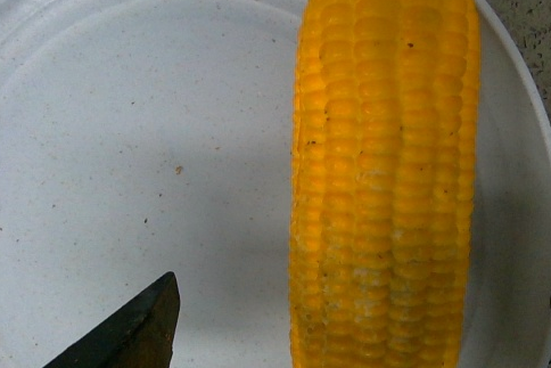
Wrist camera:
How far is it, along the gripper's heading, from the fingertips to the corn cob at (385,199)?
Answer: 1 centimetre
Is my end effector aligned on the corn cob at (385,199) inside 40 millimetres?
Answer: yes
